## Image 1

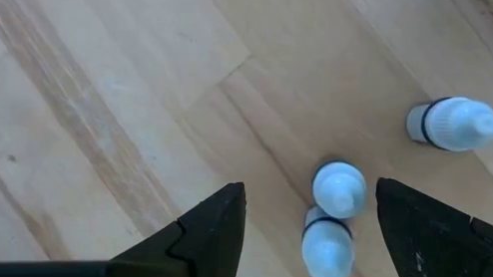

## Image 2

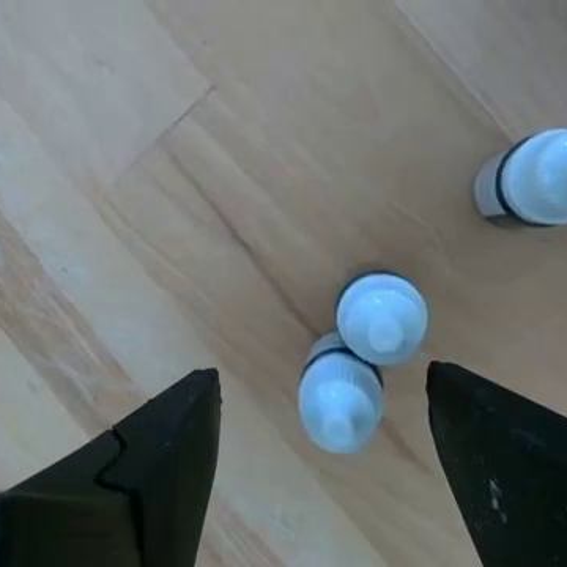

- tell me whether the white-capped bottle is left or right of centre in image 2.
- Right.
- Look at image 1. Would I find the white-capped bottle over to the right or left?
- Right.
